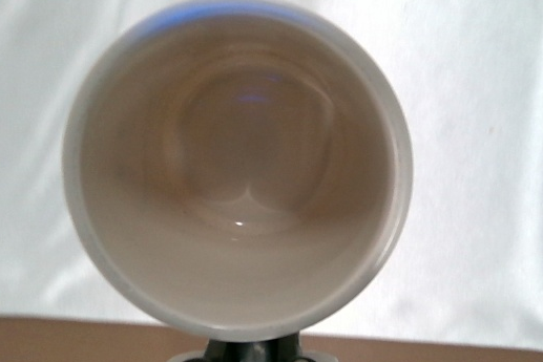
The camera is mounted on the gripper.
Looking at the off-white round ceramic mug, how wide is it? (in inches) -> 4.2 inches
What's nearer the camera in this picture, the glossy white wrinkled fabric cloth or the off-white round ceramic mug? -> the off-white round ceramic mug
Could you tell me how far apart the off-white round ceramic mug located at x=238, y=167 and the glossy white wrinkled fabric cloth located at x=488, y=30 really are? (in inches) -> 7.9 inches
